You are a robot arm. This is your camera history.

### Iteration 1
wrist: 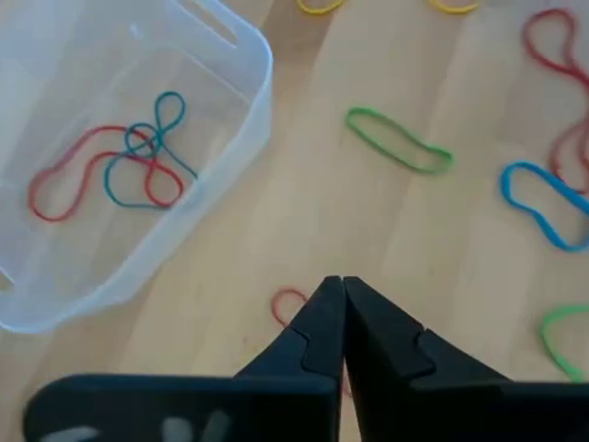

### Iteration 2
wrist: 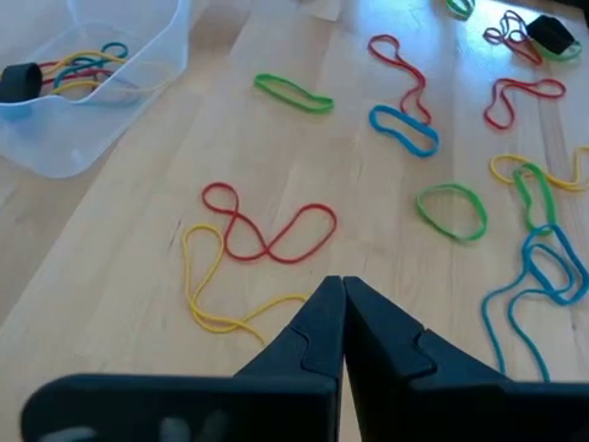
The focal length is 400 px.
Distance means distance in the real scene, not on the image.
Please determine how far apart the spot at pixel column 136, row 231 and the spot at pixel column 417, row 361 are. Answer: around 25.7 centimetres
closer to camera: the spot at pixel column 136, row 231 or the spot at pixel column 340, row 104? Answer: the spot at pixel column 136, row 231
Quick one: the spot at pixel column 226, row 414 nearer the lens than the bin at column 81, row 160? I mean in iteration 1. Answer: yes
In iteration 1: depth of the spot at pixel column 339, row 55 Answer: around 29.2 centimetres
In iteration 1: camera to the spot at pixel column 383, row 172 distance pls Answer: around 27.5 centimetres
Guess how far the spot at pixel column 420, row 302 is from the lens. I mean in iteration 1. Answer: around 25.8 centimetres
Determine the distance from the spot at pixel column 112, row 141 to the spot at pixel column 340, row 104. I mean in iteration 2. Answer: around 20.6 centimetres
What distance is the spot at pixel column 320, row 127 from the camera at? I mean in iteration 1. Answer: around 28.3 centimetres
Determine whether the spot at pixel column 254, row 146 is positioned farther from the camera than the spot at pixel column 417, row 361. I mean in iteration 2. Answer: yes
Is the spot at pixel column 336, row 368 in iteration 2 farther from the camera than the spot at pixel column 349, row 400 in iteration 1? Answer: no
